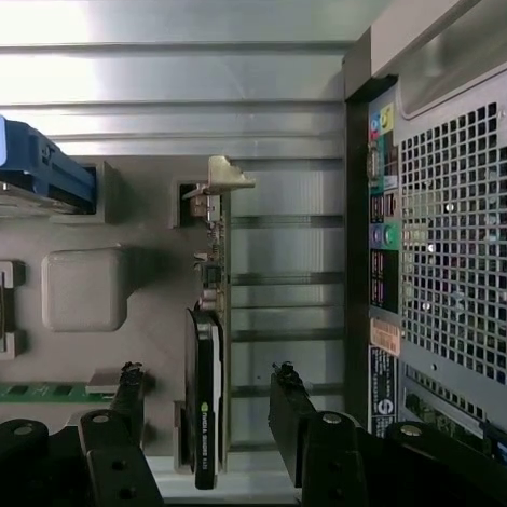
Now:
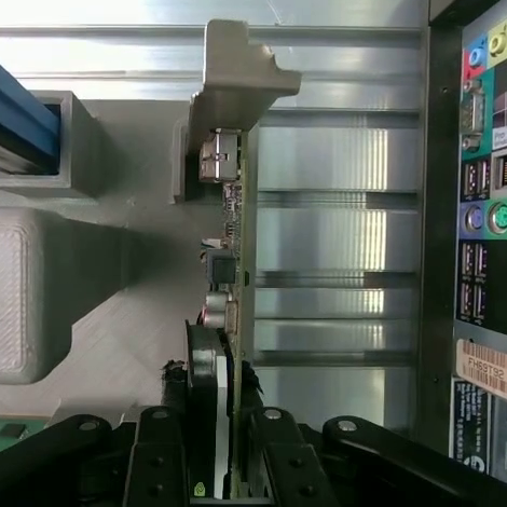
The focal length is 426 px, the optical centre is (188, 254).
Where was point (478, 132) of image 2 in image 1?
[376, 177]
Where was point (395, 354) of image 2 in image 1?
[332, 330]
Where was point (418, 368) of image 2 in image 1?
[346, 339]
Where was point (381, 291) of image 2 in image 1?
[320, 286]
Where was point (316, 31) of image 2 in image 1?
[270, 103]
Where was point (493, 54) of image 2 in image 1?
[382, 126]
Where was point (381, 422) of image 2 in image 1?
[323, 379]
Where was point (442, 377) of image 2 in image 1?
[363, 345]
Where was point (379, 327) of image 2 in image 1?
[320, 311]
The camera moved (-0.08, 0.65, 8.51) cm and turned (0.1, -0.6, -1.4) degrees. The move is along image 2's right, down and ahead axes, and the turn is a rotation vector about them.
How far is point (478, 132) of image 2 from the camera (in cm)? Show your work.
In image 1: (376, 177)
Lens distortion: small
Without the rotation = (376, 177) rotated by (-0.1, 0.6, 1.4) degrees = (383, 182)
Disparity in x = 383 - 478 = -95 px
Pixels from centre = 383 - 188 = 195 px
Depth = (focal length * move right - pixels from centre * move ahead) / disparity = (426 * (-0.08) - 195 * 8.51) / (-95) = (-34.08 - 1659.45) / (-95) = -1693.53 / (-95) = 17.8 cm
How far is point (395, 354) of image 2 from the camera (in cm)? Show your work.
In image 1: (332, 330)
Lens distortion: small
Without the rotation = (332, 330) rotated by (-0.1, 0.6, 1.4) degrees = (335, 335)
Disparity in x = 335 - 395 = -60 px
Pixels from centre = 335 - 188 = 147 px
Depth = (focal length * move right - pixels from centre * move ahead) / disparity = (426 * (-0.08) - 147 * 8.51) / (-60) = (-34.08 - 1250.97) / (-60) = -1285.05 / (-60) = 21.4 cm
